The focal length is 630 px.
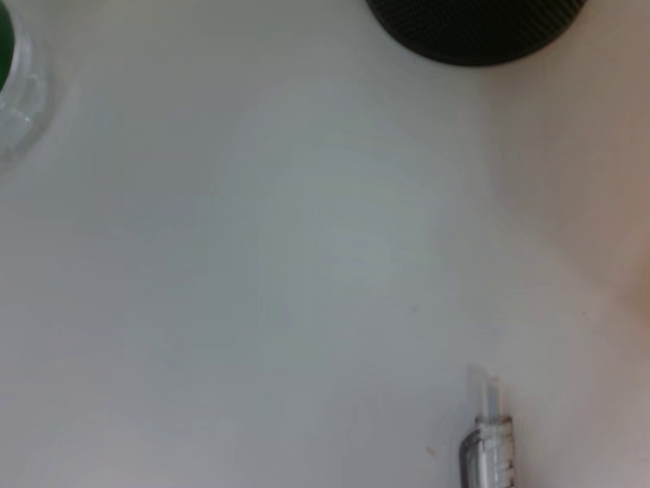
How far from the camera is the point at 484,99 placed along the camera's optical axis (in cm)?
20.5

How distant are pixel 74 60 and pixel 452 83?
129 millimetres

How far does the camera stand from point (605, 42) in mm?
205

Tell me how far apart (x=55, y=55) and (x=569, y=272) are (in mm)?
185

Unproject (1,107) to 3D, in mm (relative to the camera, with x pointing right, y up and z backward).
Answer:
(-97, 41, -193)

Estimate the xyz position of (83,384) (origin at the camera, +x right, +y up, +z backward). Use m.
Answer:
(-0.075, -0.044, -0.199)

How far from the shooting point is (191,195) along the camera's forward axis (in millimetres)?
208

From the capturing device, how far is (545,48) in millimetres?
206

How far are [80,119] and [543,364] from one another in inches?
6.67

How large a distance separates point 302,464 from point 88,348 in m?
0.076

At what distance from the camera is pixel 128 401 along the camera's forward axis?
197 mm

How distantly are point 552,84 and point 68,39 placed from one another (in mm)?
165

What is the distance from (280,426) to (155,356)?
0.045 metres

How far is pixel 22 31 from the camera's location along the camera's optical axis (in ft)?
0.648

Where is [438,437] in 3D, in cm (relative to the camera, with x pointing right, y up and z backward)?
(3.4, -5.7, -18.7)

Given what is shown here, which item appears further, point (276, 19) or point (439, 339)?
point (276, 19)

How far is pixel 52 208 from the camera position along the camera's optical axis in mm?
211

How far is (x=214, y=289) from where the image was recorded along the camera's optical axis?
20.1 cm

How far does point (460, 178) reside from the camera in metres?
0.201

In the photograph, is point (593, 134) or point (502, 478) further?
point (593, 134)
